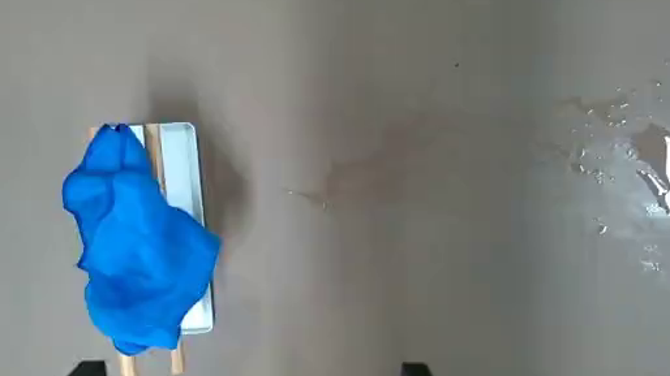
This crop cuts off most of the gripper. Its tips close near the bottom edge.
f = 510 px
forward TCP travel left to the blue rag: 25 cm
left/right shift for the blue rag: 11 cm left
